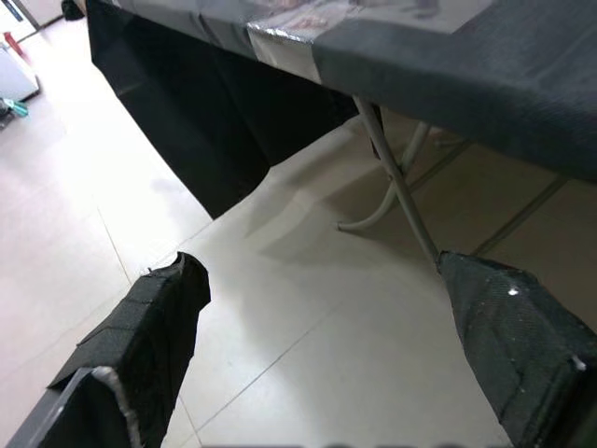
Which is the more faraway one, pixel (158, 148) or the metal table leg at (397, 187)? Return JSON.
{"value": "pixel (158, 148)"}
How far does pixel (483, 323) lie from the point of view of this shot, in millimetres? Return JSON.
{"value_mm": 81}
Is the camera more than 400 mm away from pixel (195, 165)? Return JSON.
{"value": true}
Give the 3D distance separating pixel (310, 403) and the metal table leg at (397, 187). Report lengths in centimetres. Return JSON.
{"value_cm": 46.2}
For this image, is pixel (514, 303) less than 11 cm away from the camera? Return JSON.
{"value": true}
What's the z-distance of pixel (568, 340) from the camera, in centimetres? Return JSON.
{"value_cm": 6.0}
